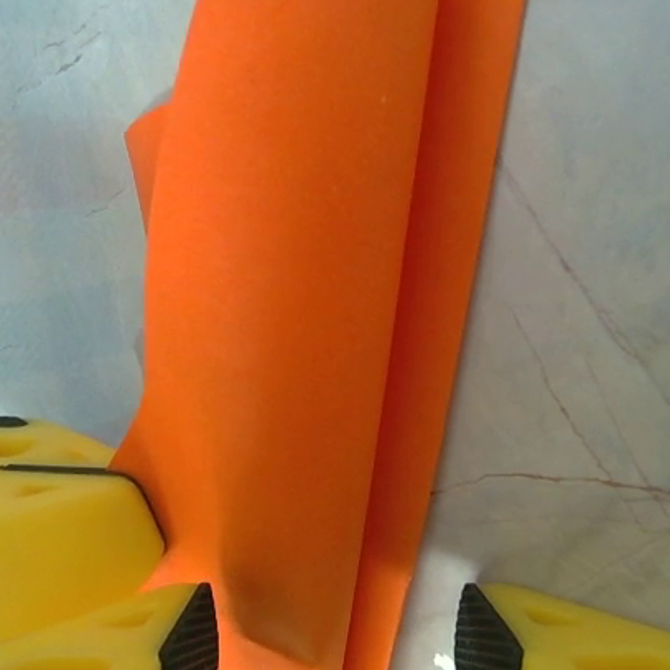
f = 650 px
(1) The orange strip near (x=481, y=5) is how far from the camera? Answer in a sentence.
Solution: The distance between the lens and the orange strip near (x=481, y=5) is 6.7 centimetres.
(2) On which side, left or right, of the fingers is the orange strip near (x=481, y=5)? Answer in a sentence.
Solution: Relative to the end effector, the orange strip near (x=481, y=5) falls on the right.
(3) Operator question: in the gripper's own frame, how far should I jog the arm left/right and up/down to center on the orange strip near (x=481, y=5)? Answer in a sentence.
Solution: To line the gripper up with the orange strip near (x=481, y=5) in its own frame, it should move 1.4 centimetres right and 7.7 centimetres up.
